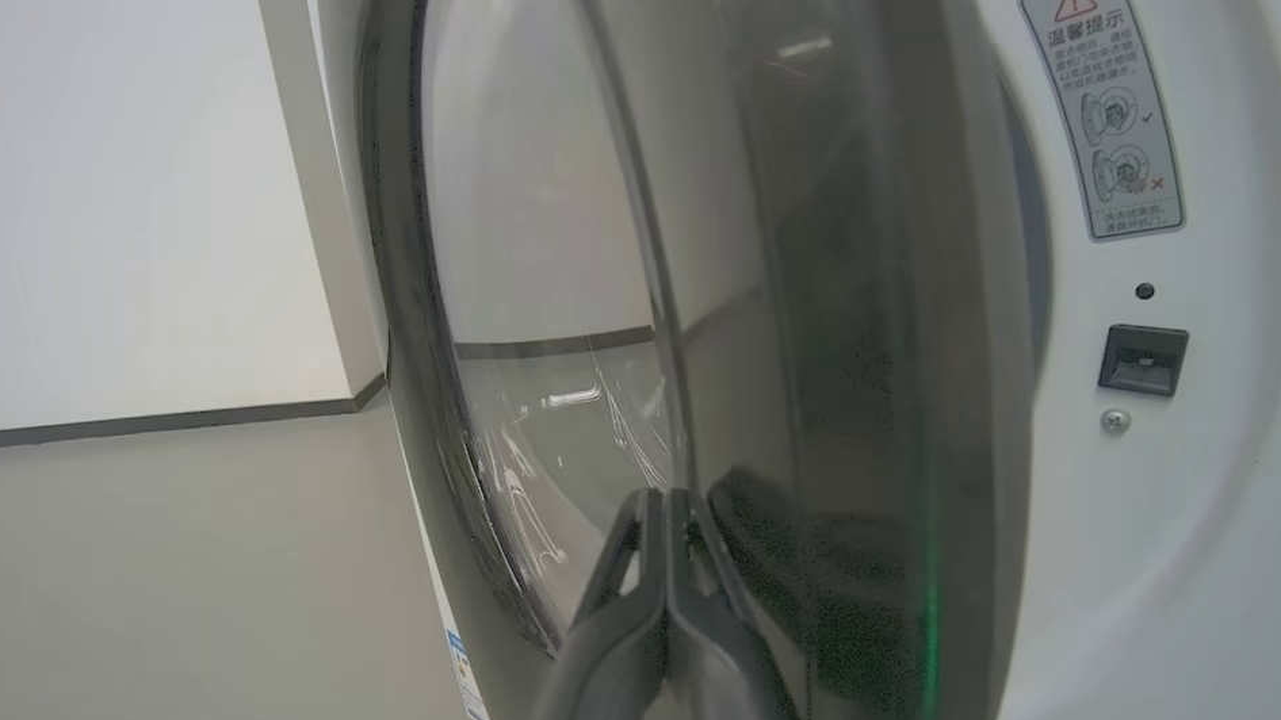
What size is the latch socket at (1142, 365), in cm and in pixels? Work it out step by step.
Real size ≈ 1.9 cm
Edges: (1138, 393), (1148, 328)
Size in pixels = √((1148 − 1138)² + (393 − 328)²) = 66 px
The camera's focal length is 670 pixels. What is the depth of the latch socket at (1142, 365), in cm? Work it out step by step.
Depth = focal length × real size / size in pixels = 670 × 1.9 / 66 = 19.3 cm
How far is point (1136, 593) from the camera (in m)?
0.209
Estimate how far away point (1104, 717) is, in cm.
21.7
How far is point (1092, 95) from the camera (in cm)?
17.9
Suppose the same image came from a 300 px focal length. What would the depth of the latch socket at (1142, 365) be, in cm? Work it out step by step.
Depth = focal length × real size / size in pixels = 300 × 1.9 / 66 = 8.6 cm
